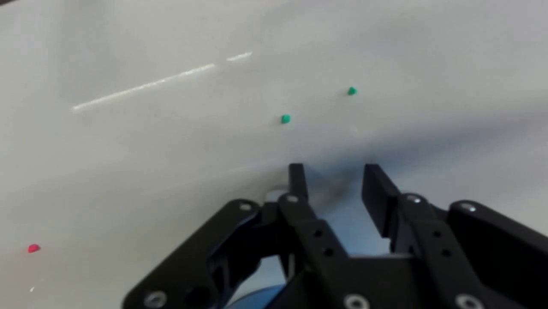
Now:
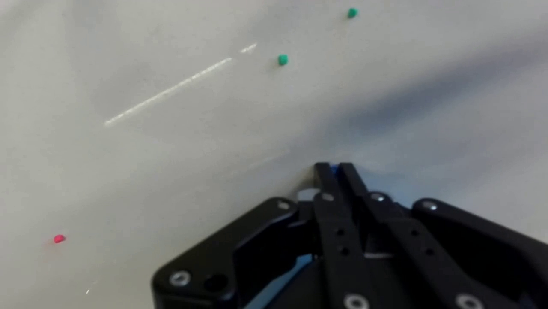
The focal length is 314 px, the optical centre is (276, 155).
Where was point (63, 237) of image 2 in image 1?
[38, 247]
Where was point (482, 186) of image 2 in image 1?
hidden
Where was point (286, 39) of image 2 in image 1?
[291, 102]
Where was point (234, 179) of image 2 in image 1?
hidden
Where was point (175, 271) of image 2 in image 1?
on the gripper
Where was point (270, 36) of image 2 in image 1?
[278, 98]
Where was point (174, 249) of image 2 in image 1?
[149, 270]
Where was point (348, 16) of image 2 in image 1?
[348, 93]
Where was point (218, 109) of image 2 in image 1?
[218, 151]
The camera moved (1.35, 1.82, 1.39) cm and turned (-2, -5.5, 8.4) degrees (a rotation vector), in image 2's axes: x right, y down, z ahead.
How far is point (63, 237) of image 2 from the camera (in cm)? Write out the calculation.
In image 1: (38, 247)
Lens distortion: small
Corrected for the turn = (38, 247) rotated by (2, 5.5, -8.4) degrees = (98, 259)
Parallax in x = 98 − 63 = 35 px
Pixels from centre = 98 − 276 = -178 px
Depth = (focal length × move right − pixels from centre × move ahead) / parallax = (314 × 1.35 − (-178) × 1.39) / 35 = (423.9 − (-247.42)) / 35 = 671.32 / 35 = 19.2 cm
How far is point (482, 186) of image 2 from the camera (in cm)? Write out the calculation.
In image 1: hidden, so can't triangulate
Depth by eye ≈ 17.8 cm
